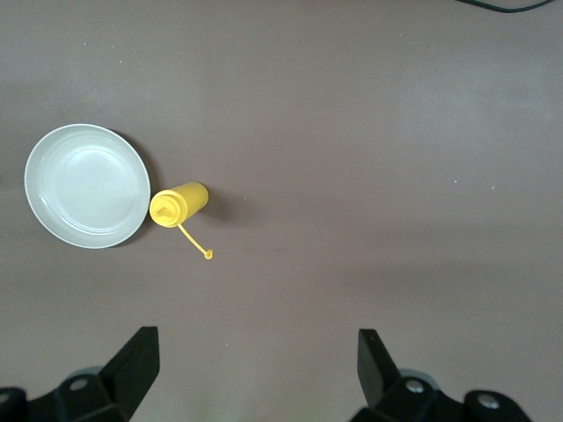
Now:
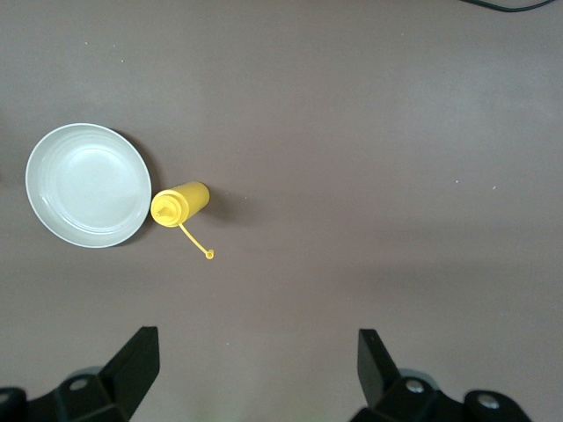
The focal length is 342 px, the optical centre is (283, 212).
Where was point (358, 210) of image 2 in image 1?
[357, 210]
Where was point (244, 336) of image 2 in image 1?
[244, 336]
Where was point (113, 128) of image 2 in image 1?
[112, 129]
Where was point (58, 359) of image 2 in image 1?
[57, 359]
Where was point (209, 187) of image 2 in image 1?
[208, 188]
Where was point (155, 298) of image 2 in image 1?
[154, 299]
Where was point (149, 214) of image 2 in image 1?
[147, 214]
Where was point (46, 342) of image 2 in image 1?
[45, 343]
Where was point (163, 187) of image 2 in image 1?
[162, 188]
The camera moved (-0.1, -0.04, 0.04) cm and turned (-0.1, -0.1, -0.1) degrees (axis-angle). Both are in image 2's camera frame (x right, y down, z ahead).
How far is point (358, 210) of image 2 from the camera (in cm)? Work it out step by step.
Same point in image 1: (357, 210)
Lens distortion: small
Without the rotation = (357, 210) rotated by (0.1, 0.1, 0.1) degrees = (358, 210)
Disparity in x = 358 − 358 = 0 px, too small to triangulate
Depth by eye ≈ 56.9 cm
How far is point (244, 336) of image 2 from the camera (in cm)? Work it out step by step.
Same point in image 1: (244, 336)
Lens distortion: small
Without the rotation = (244, 336) rotated by (0.1, 0.1, 0.1) degrees = (244, 335)
Disparity in y = 335 − 336 = -1 px, too small to triangulate
Depth by eye ≈ 61.2 cm
